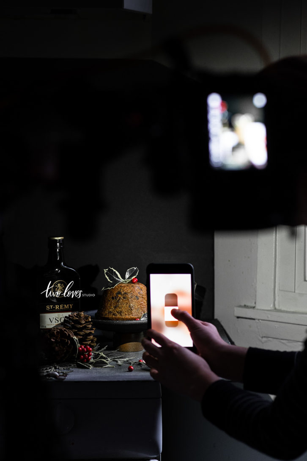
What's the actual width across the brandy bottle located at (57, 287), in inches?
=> 3.9 in
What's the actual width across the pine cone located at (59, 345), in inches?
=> 3.0 in
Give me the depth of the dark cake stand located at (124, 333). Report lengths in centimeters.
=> 149.1 cm
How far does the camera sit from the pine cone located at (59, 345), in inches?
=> 55.6 in
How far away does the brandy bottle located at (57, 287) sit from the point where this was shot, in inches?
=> 59.8 in
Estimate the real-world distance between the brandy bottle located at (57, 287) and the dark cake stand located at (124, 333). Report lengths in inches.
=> 7.6 in
